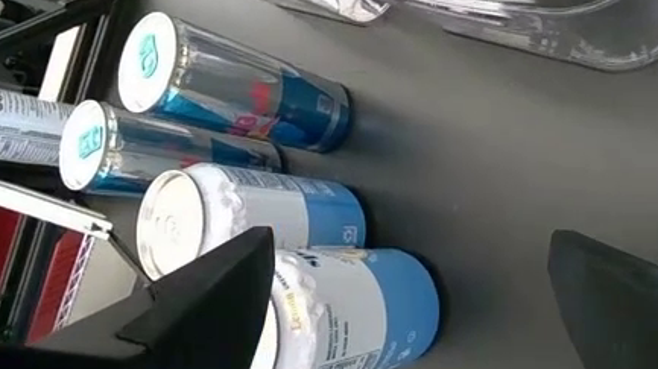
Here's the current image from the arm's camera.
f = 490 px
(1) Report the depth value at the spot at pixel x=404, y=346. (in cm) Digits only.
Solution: 25.1
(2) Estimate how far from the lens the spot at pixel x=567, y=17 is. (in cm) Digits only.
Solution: 15.0
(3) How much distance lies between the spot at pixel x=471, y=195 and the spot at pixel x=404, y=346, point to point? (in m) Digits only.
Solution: 0.089
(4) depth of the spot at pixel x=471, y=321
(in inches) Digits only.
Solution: 10.5
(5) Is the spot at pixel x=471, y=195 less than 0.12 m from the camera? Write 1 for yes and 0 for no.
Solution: 0
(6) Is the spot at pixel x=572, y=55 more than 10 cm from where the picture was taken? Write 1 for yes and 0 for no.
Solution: 1
